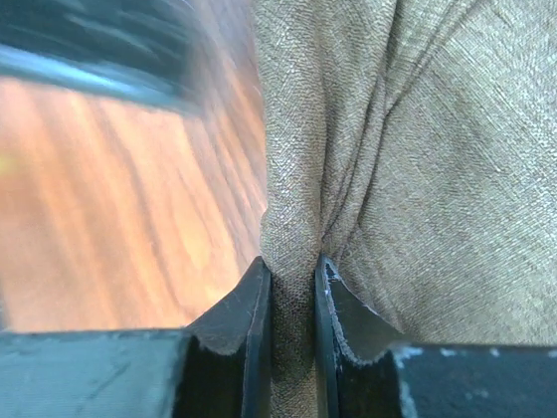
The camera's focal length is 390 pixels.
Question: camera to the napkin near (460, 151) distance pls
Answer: 5.4 inches

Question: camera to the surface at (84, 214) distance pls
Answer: 8.8 inches

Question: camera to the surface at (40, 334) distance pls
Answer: 1.4 inches

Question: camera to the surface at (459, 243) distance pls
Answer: 5.4 inches

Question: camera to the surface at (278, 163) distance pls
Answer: 5.2 inches

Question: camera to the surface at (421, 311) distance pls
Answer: 5.7 inches

